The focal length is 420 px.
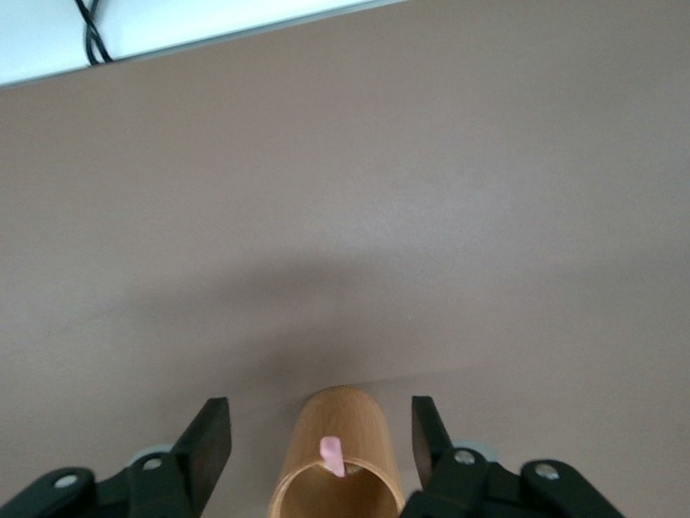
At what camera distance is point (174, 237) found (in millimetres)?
358

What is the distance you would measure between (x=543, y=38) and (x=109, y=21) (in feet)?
1.220

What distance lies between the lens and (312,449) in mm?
260

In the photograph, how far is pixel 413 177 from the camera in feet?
1.163

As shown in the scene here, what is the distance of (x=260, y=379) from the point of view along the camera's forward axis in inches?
14.21

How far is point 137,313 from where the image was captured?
360 mm

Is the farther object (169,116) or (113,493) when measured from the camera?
(169,116)

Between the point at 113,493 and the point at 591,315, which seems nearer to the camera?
the point at 113,493

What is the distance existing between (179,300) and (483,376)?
0.270 metres

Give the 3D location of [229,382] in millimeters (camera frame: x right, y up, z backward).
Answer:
(-103, -106, -361)

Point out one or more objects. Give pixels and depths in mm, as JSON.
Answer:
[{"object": "cup", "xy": [361, 426], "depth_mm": 289}]

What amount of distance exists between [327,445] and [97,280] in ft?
0.815

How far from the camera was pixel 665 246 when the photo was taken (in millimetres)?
353

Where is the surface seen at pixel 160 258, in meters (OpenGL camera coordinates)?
(-0.162, 0.002, -0.358)

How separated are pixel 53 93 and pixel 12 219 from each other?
115mm

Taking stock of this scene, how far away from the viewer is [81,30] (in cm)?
35.8

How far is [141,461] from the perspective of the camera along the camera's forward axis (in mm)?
111

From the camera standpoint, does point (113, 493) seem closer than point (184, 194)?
Yes
